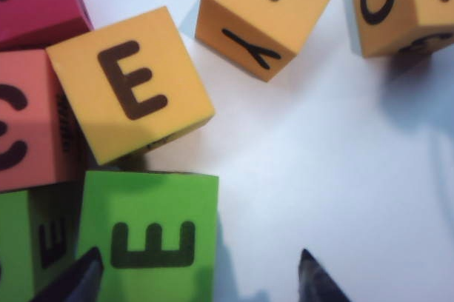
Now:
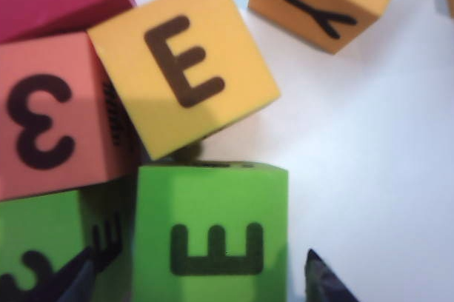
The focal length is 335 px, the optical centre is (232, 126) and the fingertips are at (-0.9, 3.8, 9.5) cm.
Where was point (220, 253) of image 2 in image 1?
[156, 248]
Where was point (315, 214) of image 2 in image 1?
[247, 219]
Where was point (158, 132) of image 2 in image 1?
[106, 140]
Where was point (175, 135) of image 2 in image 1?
[121, 143]
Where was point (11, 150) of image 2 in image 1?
out of view
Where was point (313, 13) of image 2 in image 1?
[247, 47]
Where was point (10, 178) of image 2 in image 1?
out of view
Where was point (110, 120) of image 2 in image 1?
[61, 128]
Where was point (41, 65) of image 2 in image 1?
[1, 76]
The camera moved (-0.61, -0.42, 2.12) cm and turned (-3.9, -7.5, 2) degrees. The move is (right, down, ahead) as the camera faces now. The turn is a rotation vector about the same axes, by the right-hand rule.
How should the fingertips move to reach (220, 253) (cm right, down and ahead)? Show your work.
Match in image 1: (156, 248)
Lens distortion: small
Without the rotation = (156, 248) rotated by (3.9, 7.5, -2) degrees = (206, 222)
Shift in y = 222 − 253 = -31 px
Pixels from centre = 222 − 126 = 96 px
Depth = (focal length × move down − pixels from centre × move ahead) ÷ shift = (335 × (-0.42) − 96 × 2.12) ÷ (-31) = (-140.7 − 203.52) ÷ (-31) = -344.22 ÷ (-31) = 11.1 cm
Right of the camera = (x − centre x) × depth ÷ focal length = (220 − 232) × 11.1 ÷ 335 = -0.4 cm
Down from the camera = (y − centre y) × depth ÷ focal length = (253 − 126) × 11.1 ÷ 335 = 4.2 cm
Offset = (right, down, depth) − fingertips = (-0.4, 4.2, 11.1) − (-0.9, 3.8, 9.5) = (0.5, 0.4, 1.6) cm
Is that point where the fingertips would close? maybe
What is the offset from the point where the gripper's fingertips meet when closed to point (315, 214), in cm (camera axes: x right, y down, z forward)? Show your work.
Match in image 1: (247, 219)
Lens distortion: small
Without the rotation = (247, 219) rotated by (3.9, 7.5, -2) degrees = (294, 195)
Shift in x = 294 − 315 = -21 px
Pixels from centre = 294 − 232 = 62 px
Depth = (focal length × move right − pixels from centre × move ahead) ÷ shift = (335 × (-0.61) − 62 × 2.12) ÷ (-21) = (-204.35 − 131.44) ÷ (-21) = -335.79 ÷ (-21) = 16.0 cm
Right of the camera = (x − centre x) × depth ÷ focal length = (315 − 232) × 16.0 ÷ 335 = 4.0 cm
Down from the camera = (y − centre y) × depth ÷ focal length = (214 − 126) × 16.0 ÷ 335 = 4.2 cm
Offset = (right, down, depth) − fingertips = (4.0, 4.2, 16.0) − (-0.9, 3.8, 9.5) = (4.9, 0.4, 6.5) cm
Is that point where the fingertips would close? no
